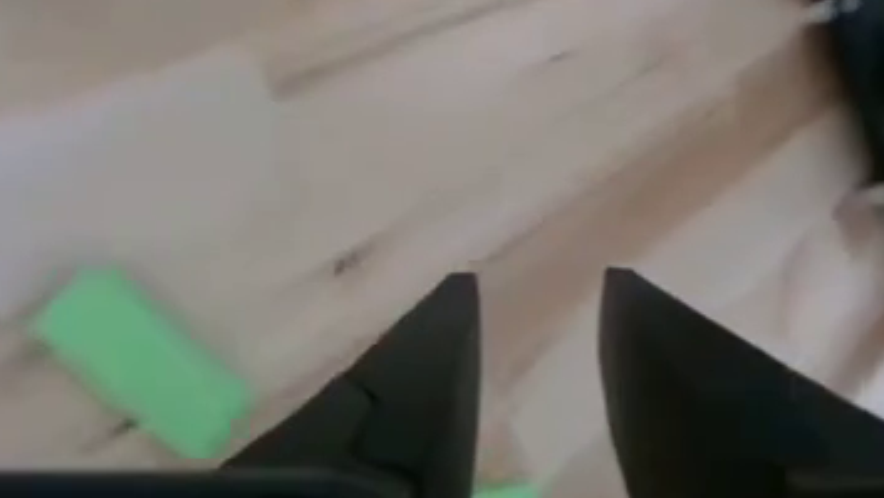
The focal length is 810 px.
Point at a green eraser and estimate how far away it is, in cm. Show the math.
Location: (147, 370)
Edge pixels: (63, 291), (226, 439)
Size in pixels = sqrt((226 - 63)^2 + (439 - 291)^2) = 220 px
True size ≈ 5.7 cm
Distance from the camera = focal length * true size / size in pixels = 810 * 5.7 / 220 = 21.0 cm
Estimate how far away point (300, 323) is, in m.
0.232
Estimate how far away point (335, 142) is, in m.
0.248
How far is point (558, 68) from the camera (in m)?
0.313
